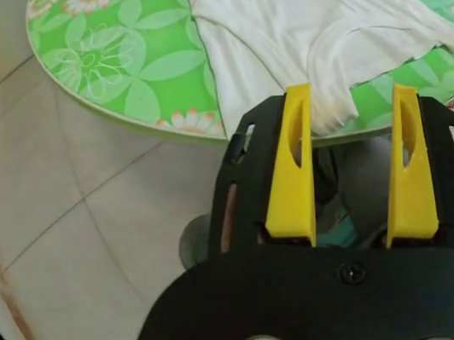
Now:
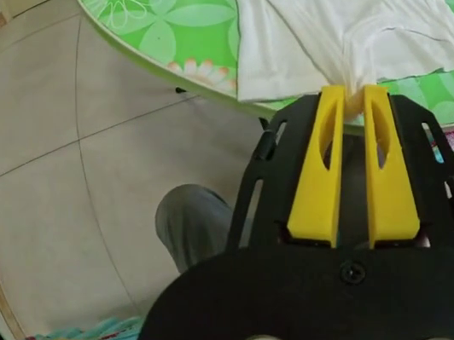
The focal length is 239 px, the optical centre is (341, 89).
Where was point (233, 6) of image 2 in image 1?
[200, 47]
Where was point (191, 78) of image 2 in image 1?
[181, 131]
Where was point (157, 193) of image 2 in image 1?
[174, 230]
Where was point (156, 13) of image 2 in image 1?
[130, 73]
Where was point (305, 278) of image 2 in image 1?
on the gripper
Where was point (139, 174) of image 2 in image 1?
[149, 217]
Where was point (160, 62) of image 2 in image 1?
[148, 122]
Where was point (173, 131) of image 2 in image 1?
[171, 167]
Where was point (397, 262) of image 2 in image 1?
on the gripper
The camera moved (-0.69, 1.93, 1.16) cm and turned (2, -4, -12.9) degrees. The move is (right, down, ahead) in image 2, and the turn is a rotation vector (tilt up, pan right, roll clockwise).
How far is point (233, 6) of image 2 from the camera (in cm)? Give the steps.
Match in image 1: (200, 47)
Lens distortion: too large to triangulate
Estimated depth ≈ 22.0 cm
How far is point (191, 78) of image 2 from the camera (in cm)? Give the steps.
Match in image 1: (181, 131)
Lens distortion: too large to triangulate
Estimated depth ≈ 16.2 cm
